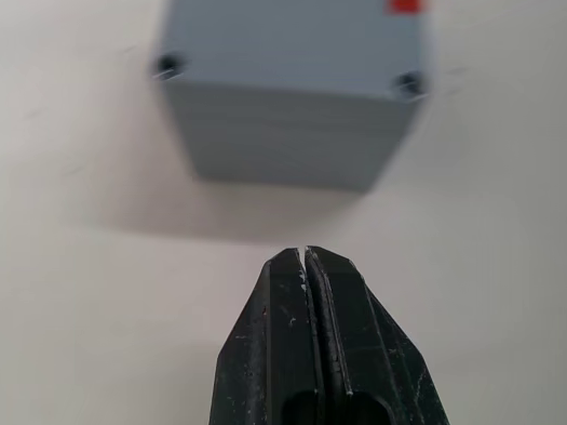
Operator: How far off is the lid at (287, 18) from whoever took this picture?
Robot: 4.6 inches.
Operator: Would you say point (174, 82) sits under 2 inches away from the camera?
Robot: No.
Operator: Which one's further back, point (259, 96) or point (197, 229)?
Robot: Point (197, 229) is the farther one.
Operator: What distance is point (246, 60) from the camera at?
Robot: Depth: 4.4 inches.
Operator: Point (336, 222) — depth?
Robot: About 6.0 inches from the camera.
